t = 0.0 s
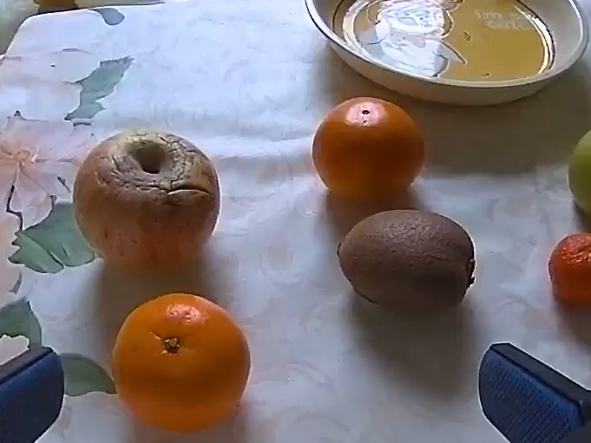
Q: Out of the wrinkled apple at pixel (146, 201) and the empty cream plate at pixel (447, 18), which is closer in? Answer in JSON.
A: {"result": "wrinkled apple"}
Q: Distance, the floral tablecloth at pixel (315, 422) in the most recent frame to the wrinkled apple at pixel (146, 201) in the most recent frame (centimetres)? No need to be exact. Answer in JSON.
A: {"result_cm": 12}
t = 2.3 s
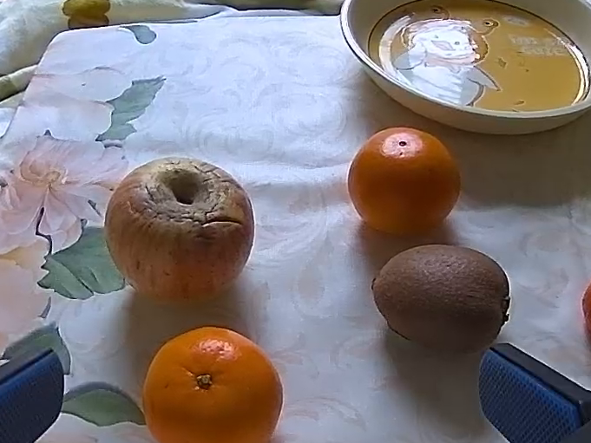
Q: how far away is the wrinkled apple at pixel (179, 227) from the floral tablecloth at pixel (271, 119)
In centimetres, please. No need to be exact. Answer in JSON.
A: {"result_cm": 15}
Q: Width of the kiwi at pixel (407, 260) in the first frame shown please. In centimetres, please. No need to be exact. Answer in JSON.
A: {"result_cm": 6}
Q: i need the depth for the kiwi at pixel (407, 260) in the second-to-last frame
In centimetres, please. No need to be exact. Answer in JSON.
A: {"result_cm": 28}
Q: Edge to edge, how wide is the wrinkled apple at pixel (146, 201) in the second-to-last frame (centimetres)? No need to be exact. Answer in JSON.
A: {"result_cm": 7}
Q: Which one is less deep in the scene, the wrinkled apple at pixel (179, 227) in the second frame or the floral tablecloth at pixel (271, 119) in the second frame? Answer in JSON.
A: {"result": "wrinkled apple"}
